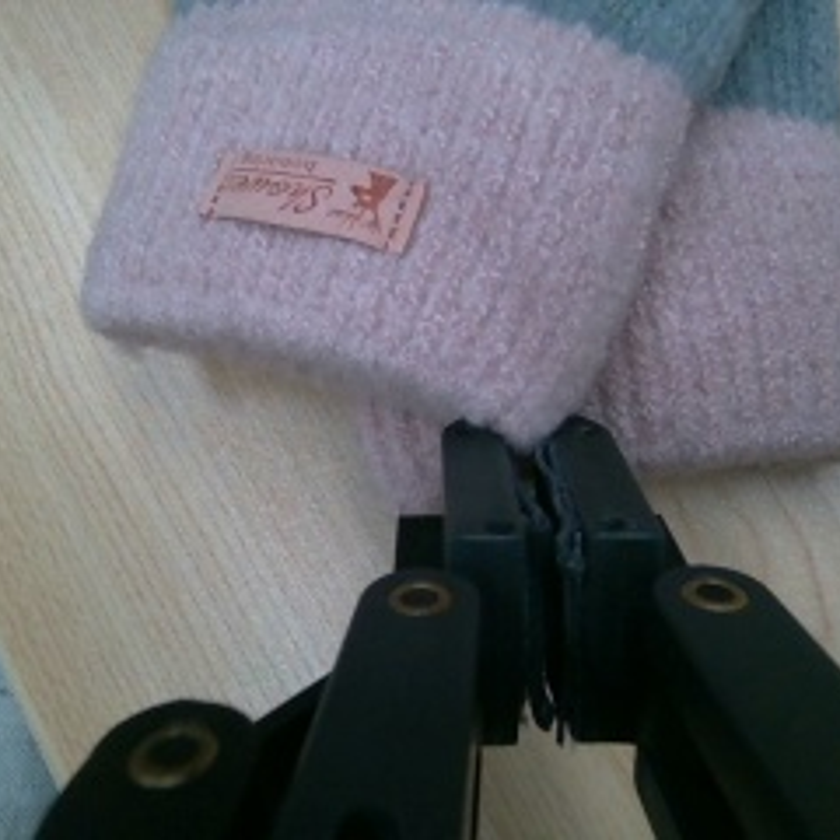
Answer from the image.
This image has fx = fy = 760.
* **camera-to-small orange label seen at x=327, y=197 distance:** 4.3 inches
* **object width the small orange label seen at x=327, y=197:** 0.4 inches
* **the small orange label seen at x=327, y=197 actual length:** 1.1 inches
